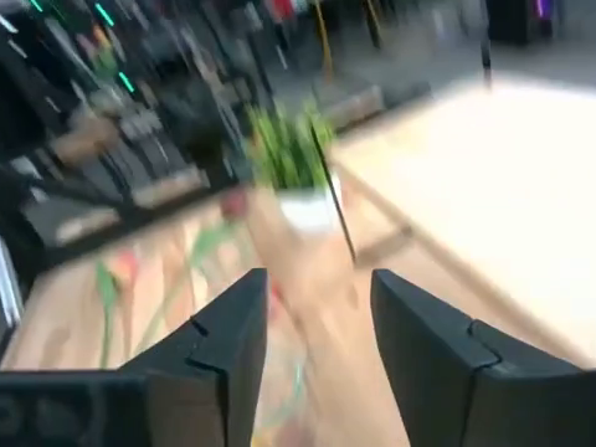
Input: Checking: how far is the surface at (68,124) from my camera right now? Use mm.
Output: Roughly 1776 mm from the viewpoint.
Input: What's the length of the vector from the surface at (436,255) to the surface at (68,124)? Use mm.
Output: About 1944 mm.
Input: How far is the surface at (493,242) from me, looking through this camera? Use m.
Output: It's 0.231 m away.
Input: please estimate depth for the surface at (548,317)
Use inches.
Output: It's roughly 7.2 in from the lens.
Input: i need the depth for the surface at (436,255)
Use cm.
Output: The camera is 24.9 cm from the surface at (436,255).
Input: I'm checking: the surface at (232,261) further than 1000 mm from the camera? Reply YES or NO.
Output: NO
